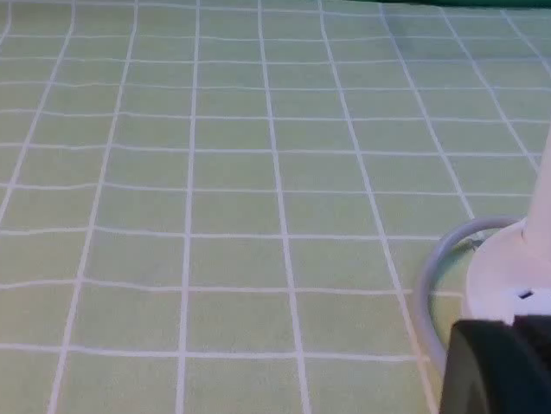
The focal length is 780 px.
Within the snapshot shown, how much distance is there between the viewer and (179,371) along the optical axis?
12.43 inches

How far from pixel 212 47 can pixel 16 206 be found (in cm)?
22.3

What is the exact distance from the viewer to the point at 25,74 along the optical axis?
0.52 m

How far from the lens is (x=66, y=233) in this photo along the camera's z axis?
15.11 inches

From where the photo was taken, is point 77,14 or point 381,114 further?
point 77,14

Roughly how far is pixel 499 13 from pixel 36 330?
46.4 centimetres

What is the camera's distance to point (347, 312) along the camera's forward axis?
35.1cm

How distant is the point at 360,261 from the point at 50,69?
27.4 cm

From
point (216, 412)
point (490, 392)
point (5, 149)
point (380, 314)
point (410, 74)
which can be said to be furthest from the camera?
point (410, 74)

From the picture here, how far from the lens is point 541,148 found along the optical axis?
0.47m

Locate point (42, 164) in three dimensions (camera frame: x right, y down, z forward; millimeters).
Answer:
(-132, -24, 433)

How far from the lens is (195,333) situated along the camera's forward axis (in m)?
0.33

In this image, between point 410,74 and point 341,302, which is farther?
point 410,74

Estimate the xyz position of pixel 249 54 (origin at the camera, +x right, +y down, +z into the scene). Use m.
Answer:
(-0.019, -0.111, 0.562)

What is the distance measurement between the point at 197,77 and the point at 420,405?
294 millimetres

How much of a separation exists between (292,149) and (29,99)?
176mm

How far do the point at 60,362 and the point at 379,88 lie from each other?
11.71 inches

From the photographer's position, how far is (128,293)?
1.154 feet

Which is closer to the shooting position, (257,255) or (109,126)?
(257,255)

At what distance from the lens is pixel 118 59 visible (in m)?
0.55

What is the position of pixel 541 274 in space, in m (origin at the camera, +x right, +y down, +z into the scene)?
(0.107, 0.027, 0.329)

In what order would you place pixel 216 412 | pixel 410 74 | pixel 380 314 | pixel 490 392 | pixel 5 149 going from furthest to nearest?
pixel 410 74
pixel 5 149
pixel 380 314
pixel 216 412
pixel 490 392

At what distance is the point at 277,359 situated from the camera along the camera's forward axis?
0.33 meters
